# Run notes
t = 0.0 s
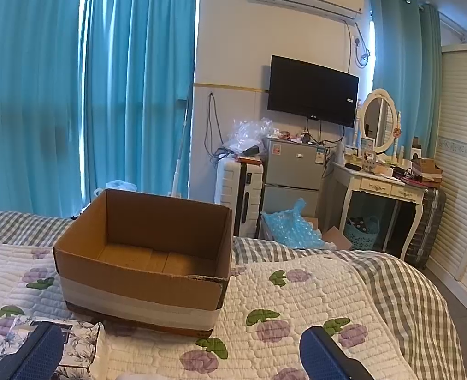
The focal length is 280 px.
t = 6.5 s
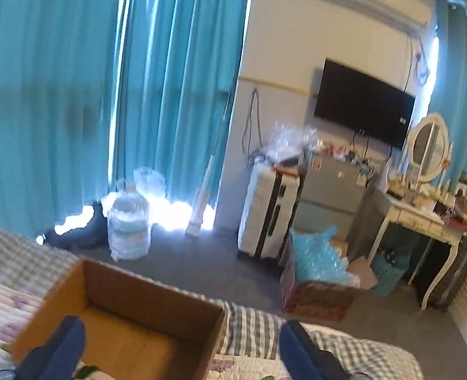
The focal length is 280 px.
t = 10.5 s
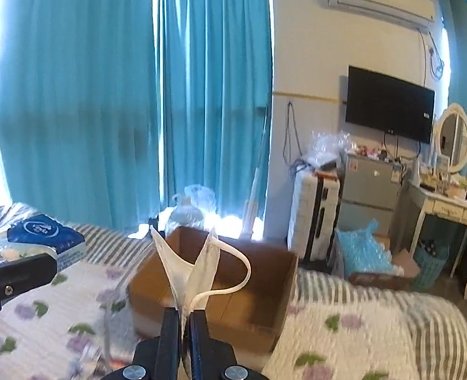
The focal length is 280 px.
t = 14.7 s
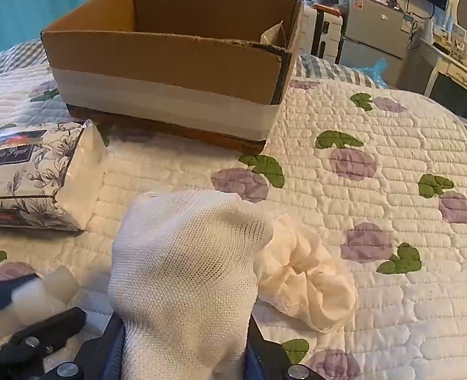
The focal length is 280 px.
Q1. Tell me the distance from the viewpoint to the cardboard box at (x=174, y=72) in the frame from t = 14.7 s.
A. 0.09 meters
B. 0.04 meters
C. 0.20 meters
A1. C

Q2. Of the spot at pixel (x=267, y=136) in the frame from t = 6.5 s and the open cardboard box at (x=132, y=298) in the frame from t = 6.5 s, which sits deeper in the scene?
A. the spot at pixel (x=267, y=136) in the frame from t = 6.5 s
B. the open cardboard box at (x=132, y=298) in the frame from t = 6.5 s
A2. A

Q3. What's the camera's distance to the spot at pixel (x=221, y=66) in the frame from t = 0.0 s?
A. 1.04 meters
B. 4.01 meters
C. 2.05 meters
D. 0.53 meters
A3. C

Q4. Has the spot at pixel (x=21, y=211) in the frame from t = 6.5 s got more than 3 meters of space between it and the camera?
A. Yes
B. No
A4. B

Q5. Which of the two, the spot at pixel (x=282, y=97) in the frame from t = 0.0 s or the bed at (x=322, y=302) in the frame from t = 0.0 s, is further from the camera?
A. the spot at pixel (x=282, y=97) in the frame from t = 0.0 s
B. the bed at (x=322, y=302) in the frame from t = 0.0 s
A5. A

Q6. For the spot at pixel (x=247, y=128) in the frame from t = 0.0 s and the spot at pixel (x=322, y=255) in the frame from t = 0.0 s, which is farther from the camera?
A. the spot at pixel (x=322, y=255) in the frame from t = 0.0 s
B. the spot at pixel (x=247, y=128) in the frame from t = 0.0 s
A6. B

